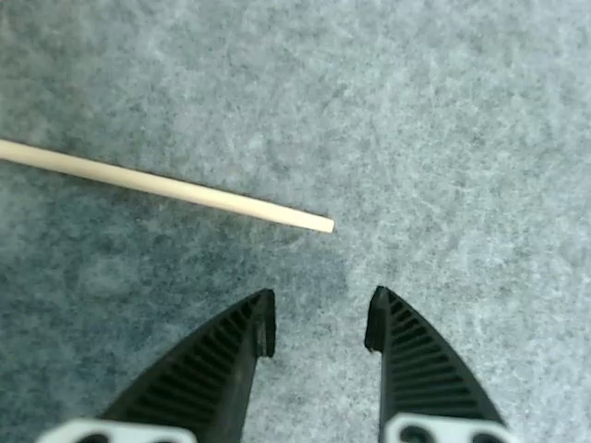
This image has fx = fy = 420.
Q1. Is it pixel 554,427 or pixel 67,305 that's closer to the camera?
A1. pixel 67,305

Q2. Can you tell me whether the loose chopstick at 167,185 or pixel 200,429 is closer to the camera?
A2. pixel 200,429

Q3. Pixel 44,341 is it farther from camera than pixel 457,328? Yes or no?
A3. no

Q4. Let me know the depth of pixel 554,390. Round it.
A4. 15 centimetres

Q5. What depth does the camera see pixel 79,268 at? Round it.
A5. 13 centimetres

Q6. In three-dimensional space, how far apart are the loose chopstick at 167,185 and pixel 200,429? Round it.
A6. 8 centimetres

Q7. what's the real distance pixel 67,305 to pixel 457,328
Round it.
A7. 13 centimetres

